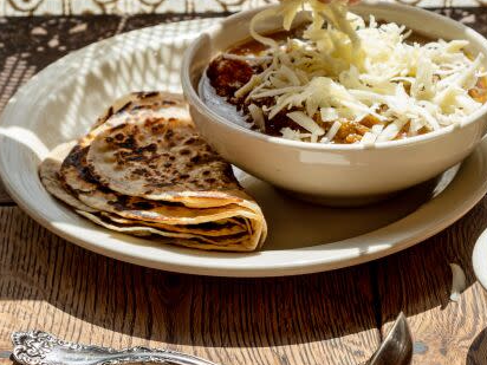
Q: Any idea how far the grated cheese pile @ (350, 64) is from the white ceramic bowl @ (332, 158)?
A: Looks like 7 centimeters.
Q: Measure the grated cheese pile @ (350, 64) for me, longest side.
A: Probably 12 centimeters.
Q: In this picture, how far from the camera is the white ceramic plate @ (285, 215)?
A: 86 centimeters, roughly.
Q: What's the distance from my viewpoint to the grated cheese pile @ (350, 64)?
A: It's roughly 86 centimeters from the lens.
